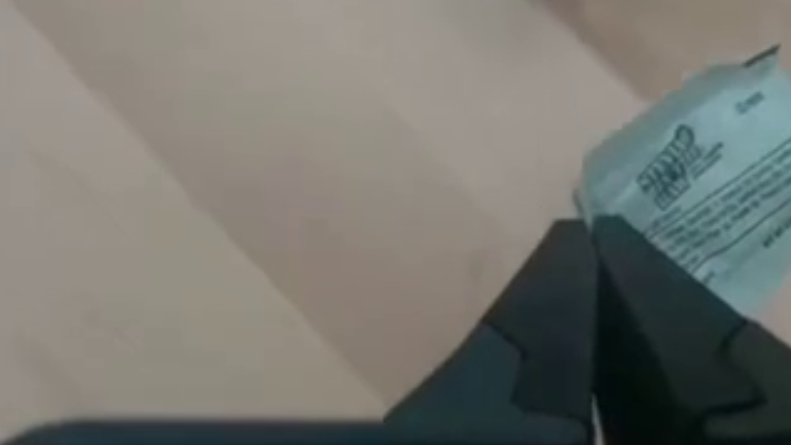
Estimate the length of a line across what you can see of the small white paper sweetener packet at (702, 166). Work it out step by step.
Real size ≈ 3.3 cm
Opposite edges: (656, 102), (782, 278)
Size in the image = √((782 - 656)² + (278 - 102)²) = 216 px
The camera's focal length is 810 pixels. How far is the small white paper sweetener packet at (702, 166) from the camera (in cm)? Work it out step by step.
Depth = focal length × real size / size in the image = 810 × 3.3 / 216 = 12.4 cm
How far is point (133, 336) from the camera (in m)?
0.189
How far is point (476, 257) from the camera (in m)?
0.195
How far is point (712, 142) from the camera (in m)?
0.119
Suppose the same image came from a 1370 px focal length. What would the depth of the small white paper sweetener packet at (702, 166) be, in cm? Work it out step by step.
Depth = focal length × real size / size in the image = 1370 × 3.3 / 216 = 20.9 cm
